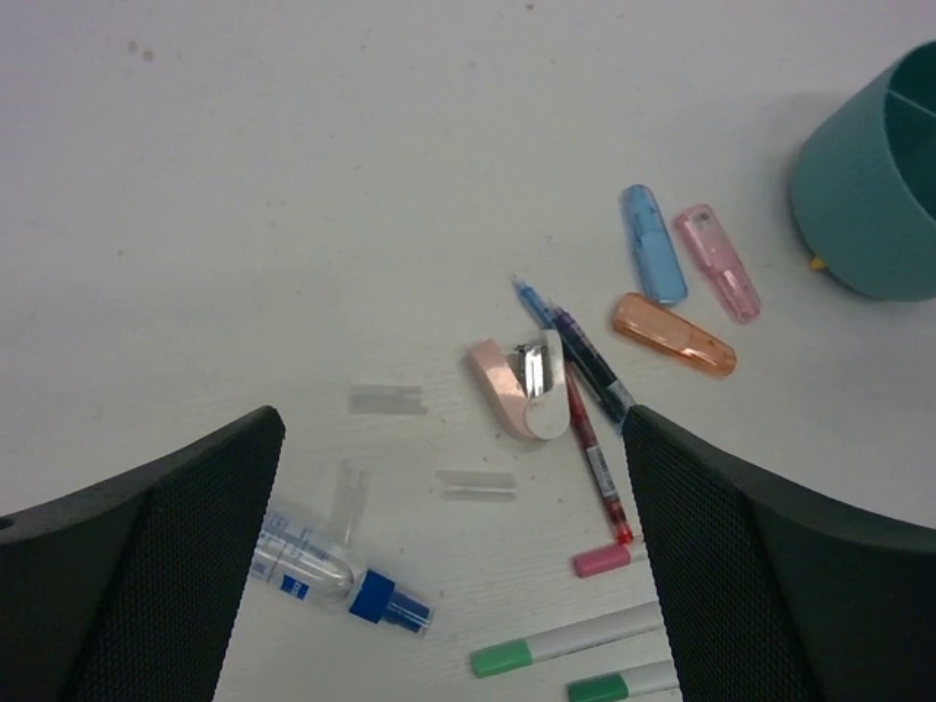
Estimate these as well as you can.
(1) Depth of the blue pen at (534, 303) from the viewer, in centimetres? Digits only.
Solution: 35.3
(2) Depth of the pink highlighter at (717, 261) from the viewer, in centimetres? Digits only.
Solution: 37.7
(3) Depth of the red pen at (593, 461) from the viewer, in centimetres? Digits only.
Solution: 33.6
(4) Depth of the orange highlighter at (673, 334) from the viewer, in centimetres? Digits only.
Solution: 35.8
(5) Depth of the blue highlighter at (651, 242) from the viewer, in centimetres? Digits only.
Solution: 37.1
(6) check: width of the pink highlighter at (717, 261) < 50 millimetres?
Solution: Yes
